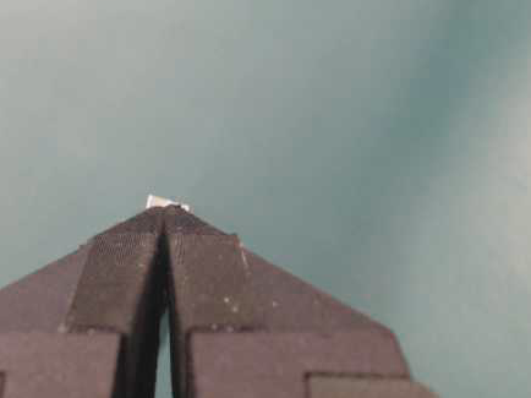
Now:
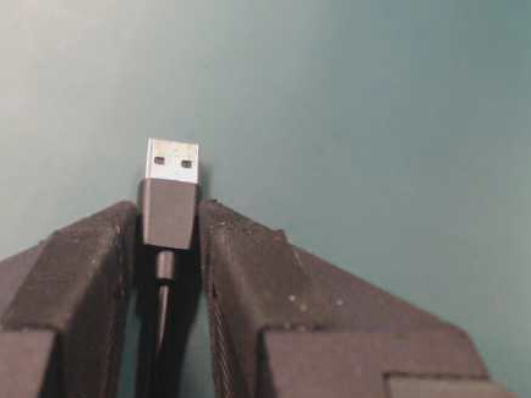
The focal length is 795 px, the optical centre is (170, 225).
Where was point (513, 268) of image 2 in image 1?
hidden
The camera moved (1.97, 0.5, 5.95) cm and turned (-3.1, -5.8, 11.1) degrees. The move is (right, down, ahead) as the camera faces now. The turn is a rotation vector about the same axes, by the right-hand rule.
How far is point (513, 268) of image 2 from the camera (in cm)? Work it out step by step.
Same point in image 1: hidden, so can't triangulate
Depth ~ 15.1 cm
